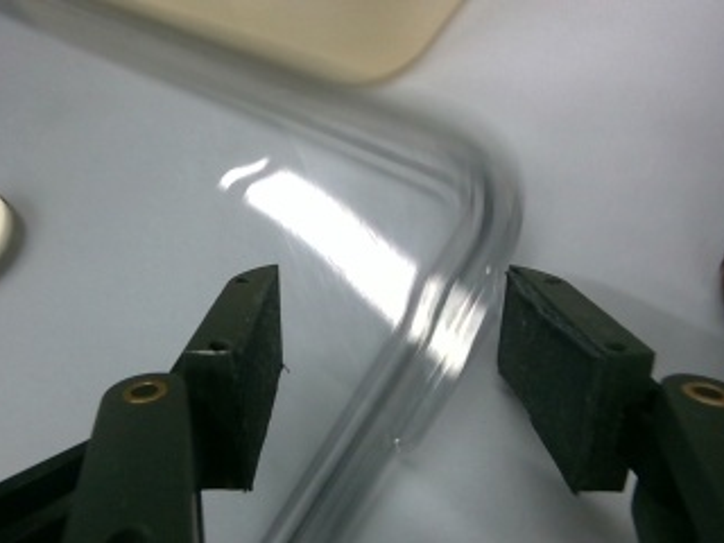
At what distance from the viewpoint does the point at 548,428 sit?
8.1cm

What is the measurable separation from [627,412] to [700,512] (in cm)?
1.8

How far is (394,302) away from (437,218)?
26 millimetres

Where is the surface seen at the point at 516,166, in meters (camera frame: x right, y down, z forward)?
(0.043, -0.029, 0.136)

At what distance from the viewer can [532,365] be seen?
0.278 feet

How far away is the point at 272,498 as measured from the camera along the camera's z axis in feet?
0.361

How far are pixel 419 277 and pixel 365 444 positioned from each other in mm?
43

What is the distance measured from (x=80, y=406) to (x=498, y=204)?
0.405 feet

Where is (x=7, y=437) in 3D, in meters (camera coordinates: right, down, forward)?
(-0.095, 0.044, 0.128)

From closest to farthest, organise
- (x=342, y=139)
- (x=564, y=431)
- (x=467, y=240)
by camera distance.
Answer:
(x=564, y=431) → (x=467, y=240) → (x=342, y=139)

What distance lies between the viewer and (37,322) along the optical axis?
0.142 meters

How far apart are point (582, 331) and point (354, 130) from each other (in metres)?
0.101

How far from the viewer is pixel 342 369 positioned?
120 mm

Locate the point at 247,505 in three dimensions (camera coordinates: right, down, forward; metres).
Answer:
(-0.026, 0.053, 0.110)

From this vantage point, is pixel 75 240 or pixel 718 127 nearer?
pixel 718 127

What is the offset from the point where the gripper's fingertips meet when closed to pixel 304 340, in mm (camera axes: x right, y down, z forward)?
(-21, 11, 12)

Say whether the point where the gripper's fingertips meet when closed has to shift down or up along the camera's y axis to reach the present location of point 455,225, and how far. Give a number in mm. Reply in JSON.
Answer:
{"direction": "up", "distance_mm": 19}

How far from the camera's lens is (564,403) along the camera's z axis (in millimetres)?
76

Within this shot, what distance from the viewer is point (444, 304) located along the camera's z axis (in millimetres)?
122

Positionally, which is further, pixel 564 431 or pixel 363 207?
pixel 363 207

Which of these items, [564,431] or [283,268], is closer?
[564,431]

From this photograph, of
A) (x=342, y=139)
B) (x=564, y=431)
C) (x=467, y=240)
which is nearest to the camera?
(x=564, y=431)

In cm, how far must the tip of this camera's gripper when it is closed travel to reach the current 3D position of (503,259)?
3.3

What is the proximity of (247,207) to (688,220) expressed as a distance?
0.117 m

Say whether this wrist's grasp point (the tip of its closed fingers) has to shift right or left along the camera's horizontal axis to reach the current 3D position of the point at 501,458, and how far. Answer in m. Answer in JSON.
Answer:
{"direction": "right", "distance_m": 0.024}

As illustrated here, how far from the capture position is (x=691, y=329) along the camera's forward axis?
10.9 cm

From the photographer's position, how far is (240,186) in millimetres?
151
